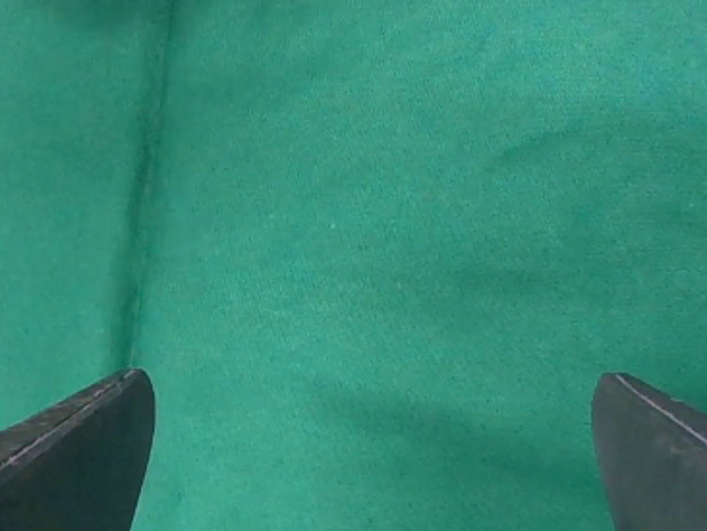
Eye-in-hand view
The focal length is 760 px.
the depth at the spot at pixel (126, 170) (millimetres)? 257
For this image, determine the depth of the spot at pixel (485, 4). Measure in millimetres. 219
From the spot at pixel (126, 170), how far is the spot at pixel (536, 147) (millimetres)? 135
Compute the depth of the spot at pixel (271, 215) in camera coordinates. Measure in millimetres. 240
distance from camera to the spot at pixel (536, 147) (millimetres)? 214
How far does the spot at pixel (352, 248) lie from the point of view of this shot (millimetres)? 231
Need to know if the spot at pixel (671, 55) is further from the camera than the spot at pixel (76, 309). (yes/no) No.
